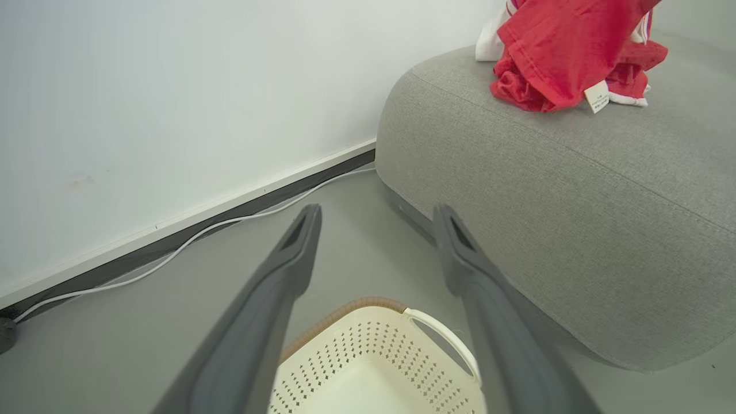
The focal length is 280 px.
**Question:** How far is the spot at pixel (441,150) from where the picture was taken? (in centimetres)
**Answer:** About 40.6 centimeters

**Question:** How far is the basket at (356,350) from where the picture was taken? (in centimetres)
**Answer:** About 38.0 centimeters

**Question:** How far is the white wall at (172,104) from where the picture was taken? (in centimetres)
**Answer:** About 38.6 centimeters

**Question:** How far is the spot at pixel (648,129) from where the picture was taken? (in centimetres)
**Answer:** About 29.7 centimeters

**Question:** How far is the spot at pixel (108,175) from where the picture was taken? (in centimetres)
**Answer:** About 38.0 centimeters

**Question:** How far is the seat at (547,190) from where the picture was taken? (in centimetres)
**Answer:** About 31.6 centimeters

